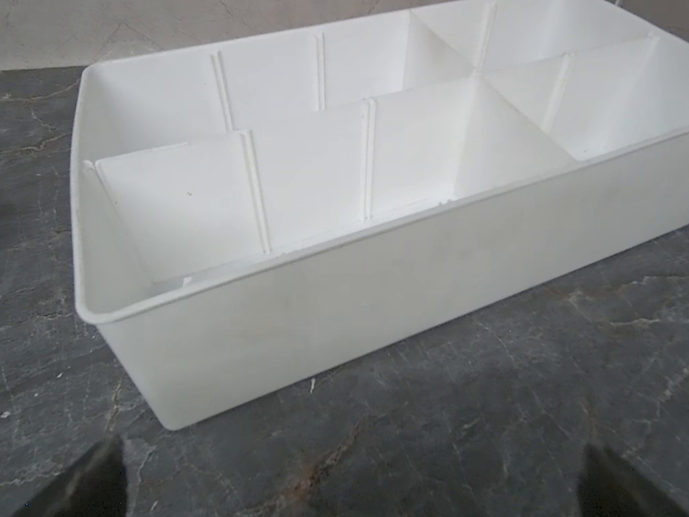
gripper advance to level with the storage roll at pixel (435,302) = 10.5 centimeters.
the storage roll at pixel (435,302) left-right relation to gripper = Right.
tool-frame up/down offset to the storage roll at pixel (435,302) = 4.3 centimeters down.
